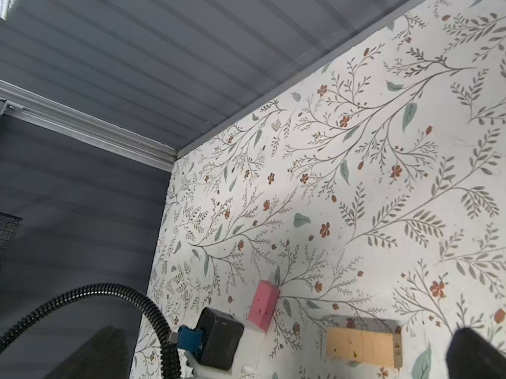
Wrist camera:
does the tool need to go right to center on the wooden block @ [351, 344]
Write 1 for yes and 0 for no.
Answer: 1
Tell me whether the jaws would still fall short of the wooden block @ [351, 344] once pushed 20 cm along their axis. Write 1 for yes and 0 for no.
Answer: 0
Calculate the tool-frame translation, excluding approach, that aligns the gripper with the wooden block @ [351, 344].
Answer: right: 6.2 cm, then down: 19.8 cm
